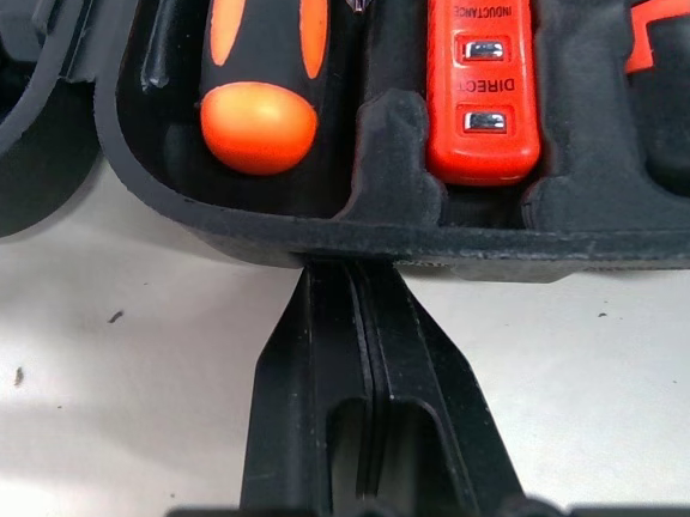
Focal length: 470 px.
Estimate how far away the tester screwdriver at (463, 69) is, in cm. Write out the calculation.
Actual span: about 2.2 cm
Edge pixels: (426, 70), (534, 68)
Apparent span = sqrt((534 - 426)^2 + (70 - 68)^2) = 108 px
Distance from the camera = focal length * actual span / apparent span = 470 * 2.2 / 108 = 9.6 cm
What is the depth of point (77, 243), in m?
0.120
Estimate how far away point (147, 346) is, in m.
0.111
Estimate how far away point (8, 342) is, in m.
0.114
